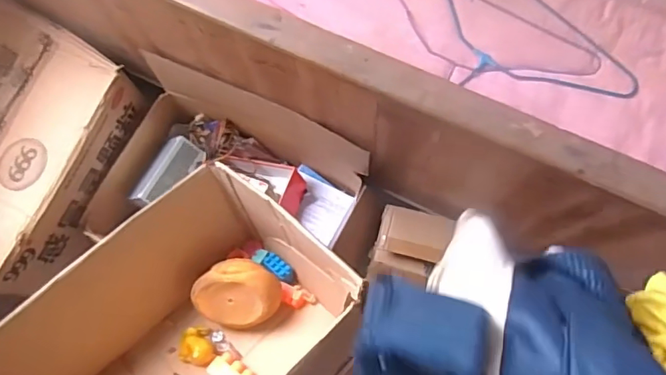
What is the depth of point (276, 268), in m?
0.921
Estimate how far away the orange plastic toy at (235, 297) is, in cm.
88.3
